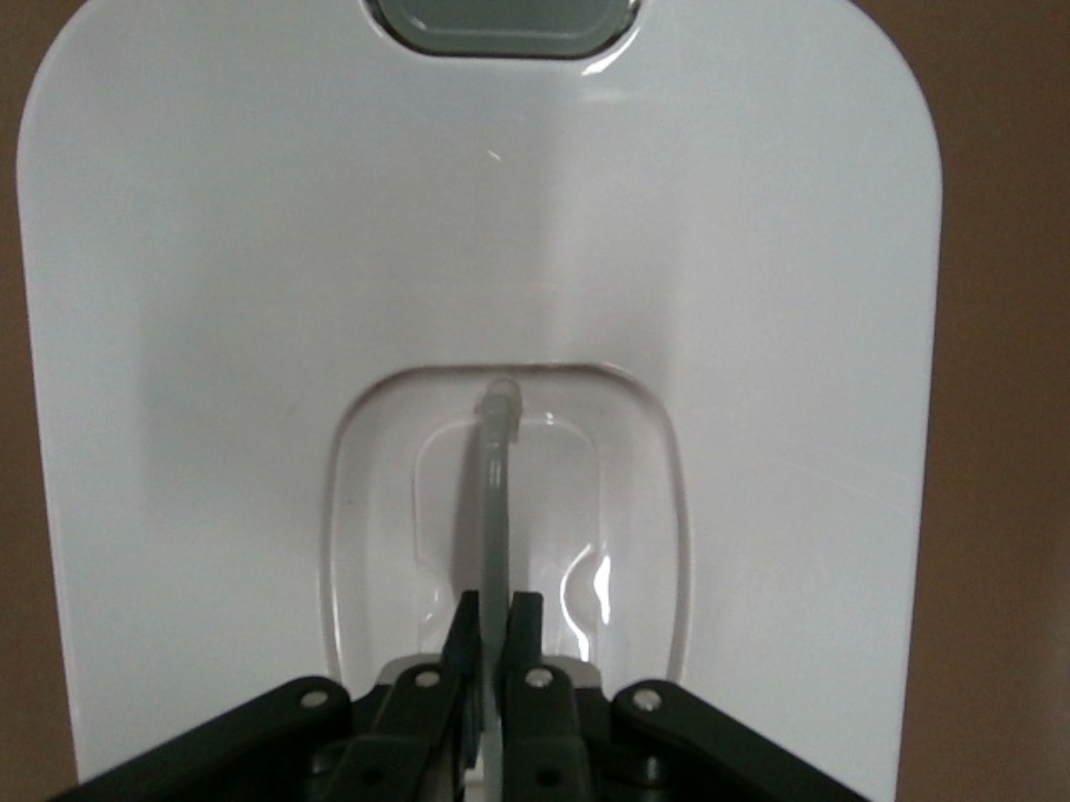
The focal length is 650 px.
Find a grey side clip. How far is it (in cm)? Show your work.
Position in the image: (500, 25)
Opposite edges: (387, 30), (626, 30)
Size in the image = 626 - 387 = 239 px
Real size: about 5.3 cm
Depth = focal length * real size / size in the image = 650 * 5.3 / 239 = 14.4 cm
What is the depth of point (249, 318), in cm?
14.9
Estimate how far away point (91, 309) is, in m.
0.144
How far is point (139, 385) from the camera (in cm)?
14.8
